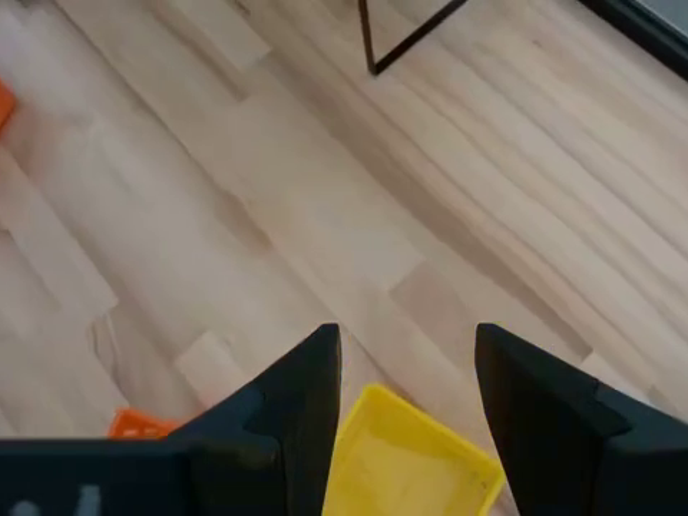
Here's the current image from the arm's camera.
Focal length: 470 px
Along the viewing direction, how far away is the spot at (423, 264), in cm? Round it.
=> 41
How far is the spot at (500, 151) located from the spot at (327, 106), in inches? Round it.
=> 7
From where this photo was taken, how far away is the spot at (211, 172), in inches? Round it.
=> 18
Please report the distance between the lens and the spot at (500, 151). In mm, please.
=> 425
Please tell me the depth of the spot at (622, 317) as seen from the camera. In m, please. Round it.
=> 0.38
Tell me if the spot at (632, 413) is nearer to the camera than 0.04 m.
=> nope
